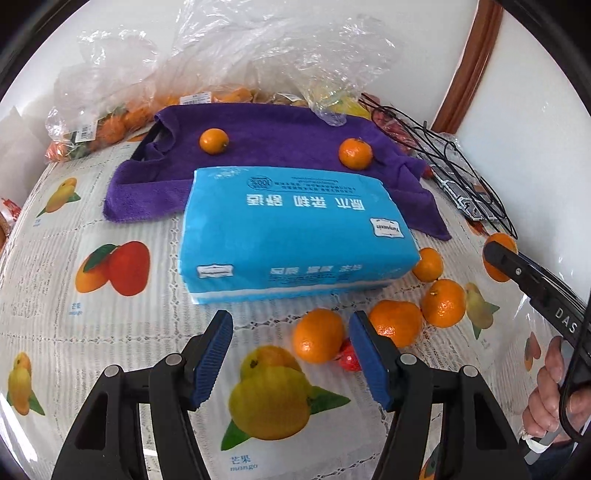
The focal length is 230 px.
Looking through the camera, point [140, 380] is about 63mm away.
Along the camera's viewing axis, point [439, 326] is 160mm out.
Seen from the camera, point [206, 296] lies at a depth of 137mm.
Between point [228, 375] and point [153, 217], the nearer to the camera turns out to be point [228, 375].
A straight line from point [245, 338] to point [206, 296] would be 39mm long.
